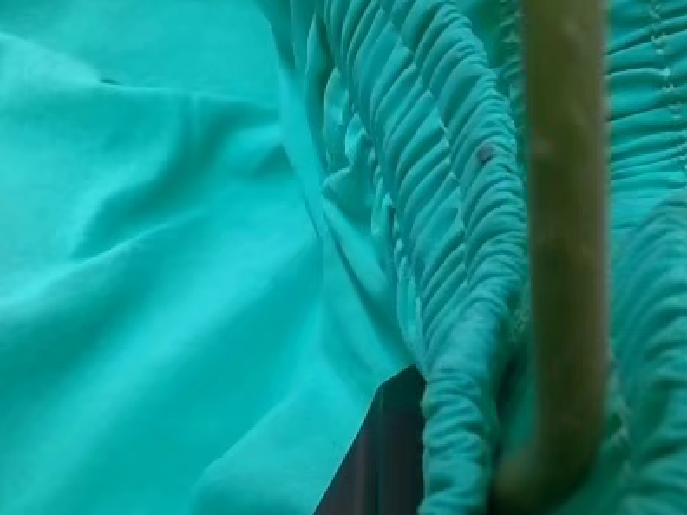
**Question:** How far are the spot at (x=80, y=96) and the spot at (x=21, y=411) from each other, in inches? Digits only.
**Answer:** 2.9

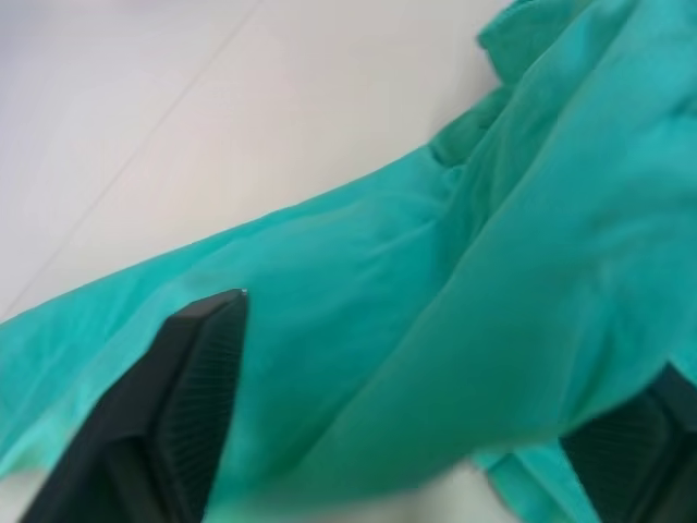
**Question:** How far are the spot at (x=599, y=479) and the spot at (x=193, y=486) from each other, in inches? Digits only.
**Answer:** 2.7

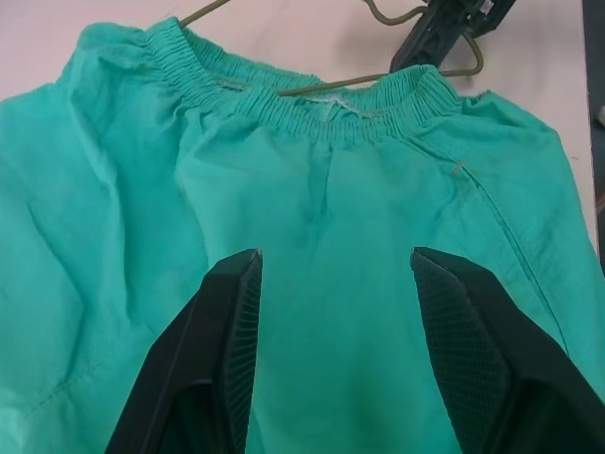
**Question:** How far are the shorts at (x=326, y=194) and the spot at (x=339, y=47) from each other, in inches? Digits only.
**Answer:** 7.0

